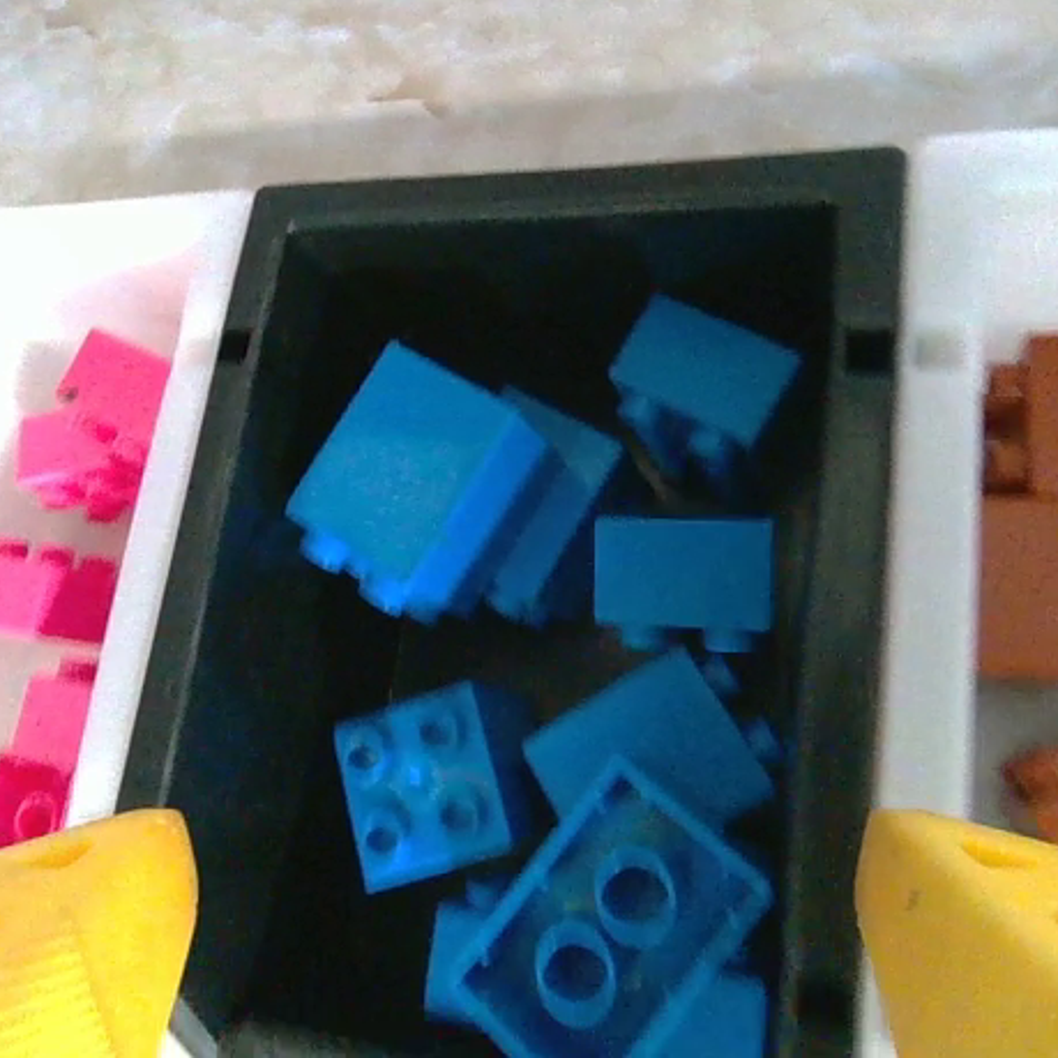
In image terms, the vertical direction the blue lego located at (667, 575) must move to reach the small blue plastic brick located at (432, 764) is down.
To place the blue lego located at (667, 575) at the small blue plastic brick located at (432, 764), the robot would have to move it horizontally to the left in the image.
